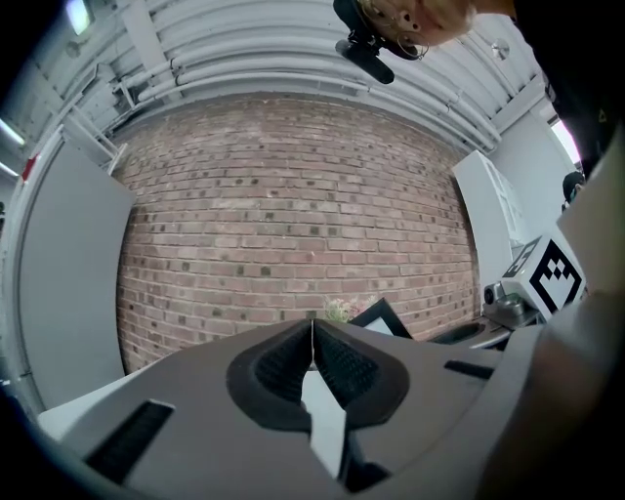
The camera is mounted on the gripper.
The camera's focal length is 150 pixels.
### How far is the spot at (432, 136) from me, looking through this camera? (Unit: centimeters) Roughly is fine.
Depth: 112 cm.

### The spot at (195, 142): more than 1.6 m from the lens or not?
No

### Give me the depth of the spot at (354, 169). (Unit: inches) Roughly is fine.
Roughly 30 in from the viewpoint.

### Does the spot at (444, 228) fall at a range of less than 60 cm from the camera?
No

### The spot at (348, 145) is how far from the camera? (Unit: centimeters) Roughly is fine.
81 cm.

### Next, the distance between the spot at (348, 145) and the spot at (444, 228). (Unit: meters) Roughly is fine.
roughly 0.85 m

